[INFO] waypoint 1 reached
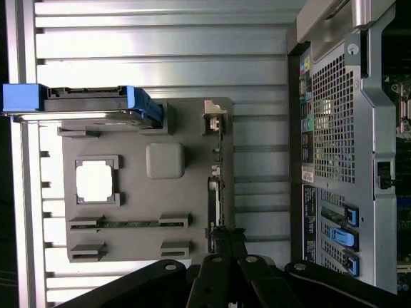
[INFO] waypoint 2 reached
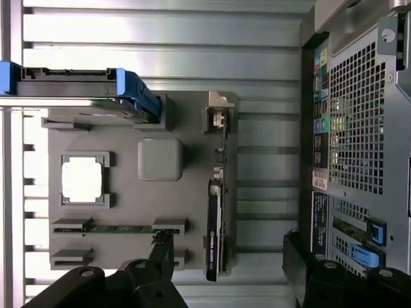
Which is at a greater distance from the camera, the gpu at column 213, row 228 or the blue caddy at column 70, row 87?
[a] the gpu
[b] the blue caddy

a

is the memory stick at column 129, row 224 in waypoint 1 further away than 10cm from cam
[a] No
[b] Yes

b

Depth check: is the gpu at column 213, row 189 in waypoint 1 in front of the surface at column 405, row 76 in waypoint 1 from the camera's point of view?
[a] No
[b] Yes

b

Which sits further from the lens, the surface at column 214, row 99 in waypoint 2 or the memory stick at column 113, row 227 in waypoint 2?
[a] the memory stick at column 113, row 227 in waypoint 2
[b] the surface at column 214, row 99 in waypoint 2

a

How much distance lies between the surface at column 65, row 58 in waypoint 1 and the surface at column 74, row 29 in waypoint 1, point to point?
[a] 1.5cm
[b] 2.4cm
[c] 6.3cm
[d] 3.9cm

d

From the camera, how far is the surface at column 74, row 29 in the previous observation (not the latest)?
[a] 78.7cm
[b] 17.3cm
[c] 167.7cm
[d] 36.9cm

d

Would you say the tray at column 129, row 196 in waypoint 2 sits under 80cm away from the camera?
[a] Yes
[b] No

a

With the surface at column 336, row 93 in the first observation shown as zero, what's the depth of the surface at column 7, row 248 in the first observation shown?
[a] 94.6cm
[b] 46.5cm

a

